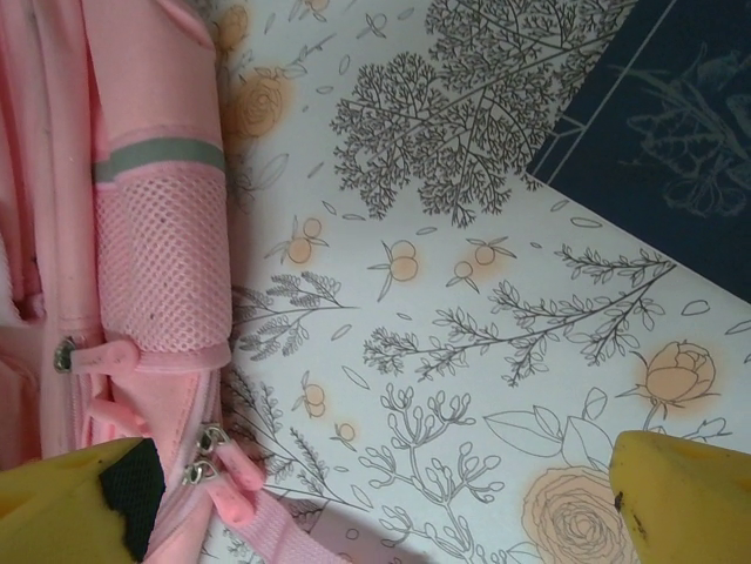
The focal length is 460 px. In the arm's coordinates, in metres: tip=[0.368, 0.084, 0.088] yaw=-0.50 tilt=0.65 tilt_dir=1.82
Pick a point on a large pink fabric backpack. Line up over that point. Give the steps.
Large pink fabric backpack: pixel (115, 253)
Where the gripper would land: (480, 386)
Offset right in the image ≈ -0.137 m
Offset up in the image ≈ 0.052 m
Image right, in the arm's axes = (cos(yaw), sin(yaw)) = (cos(-0.50), sin(-0.50)) = (0.878, -0.479)
Image up, in the arm's axes = (-sin(yaw), cos(yaw)) = (0.479, 0.878)
Move = offset right × image right + offset up × image up = -0.137 × (0.878, -0.479) + 0.052 × (0.479, 0.878) = (-0.095, 0.111) m
Goal = tip + move = (0.368, 0.084) + (-0.095, 0.111) = (0.273, 0.195) m
Length of the move = √((-0.095)² + 0.111²) = 0.146 m
Lined up already (within 0.02 m)? 0.146 ≥ 0.02, so no
